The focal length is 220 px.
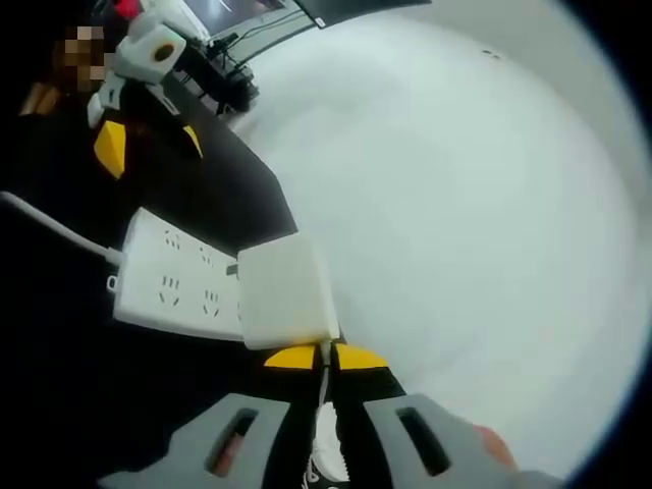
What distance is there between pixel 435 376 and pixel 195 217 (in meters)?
0.65

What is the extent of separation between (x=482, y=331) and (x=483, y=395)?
8.26 inches

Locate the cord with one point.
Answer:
(324,408)

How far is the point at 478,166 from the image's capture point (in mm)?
567

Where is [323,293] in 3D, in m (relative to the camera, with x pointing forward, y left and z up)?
(0.118, 0.002, -0.026)

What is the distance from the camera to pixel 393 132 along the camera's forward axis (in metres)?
0.70

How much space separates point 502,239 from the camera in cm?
49.2

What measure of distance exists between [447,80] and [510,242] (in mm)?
830

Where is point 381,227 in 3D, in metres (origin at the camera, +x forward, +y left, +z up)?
(0.629, -0.164, 0.059)

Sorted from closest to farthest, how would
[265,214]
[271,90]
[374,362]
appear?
[374,362] → [265,214] → [271,90]

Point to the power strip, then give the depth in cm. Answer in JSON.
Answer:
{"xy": [172, 286], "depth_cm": 13.7}

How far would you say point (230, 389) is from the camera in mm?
160

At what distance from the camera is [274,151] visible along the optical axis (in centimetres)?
87.3

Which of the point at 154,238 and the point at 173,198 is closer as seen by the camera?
the point at 154,238

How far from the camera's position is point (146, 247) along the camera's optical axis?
0.12 meters

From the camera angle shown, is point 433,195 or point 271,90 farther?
point 271,90

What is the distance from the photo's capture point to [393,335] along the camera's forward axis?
0.54m

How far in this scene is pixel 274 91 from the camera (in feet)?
3.47

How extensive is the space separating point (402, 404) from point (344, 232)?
2.025 ft
